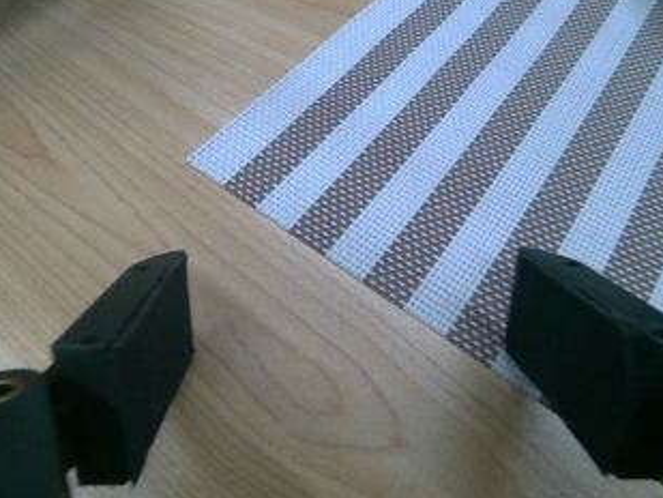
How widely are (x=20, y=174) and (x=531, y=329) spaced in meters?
0.130

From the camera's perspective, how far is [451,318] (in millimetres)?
108

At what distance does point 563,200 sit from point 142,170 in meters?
0.113

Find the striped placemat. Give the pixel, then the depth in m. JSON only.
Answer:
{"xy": [501, 151], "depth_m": 0.134}

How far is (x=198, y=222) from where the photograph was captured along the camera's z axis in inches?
4.62

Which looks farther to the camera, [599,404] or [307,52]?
[307,52]

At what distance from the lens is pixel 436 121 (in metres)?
0.139

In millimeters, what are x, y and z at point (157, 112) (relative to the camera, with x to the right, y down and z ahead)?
(-52, -41, 136)

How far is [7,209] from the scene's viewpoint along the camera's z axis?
116mm

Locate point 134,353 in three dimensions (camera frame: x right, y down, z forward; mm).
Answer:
(-27, 14, 63)

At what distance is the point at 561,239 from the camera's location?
0.120 m

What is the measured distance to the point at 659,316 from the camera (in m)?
0.066

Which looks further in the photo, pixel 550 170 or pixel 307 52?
pixel 307 52

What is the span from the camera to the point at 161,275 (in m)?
0.078

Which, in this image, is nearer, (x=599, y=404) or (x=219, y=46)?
(x=599, y=404)

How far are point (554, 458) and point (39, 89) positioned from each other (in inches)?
6.62

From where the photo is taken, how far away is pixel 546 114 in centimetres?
14.2
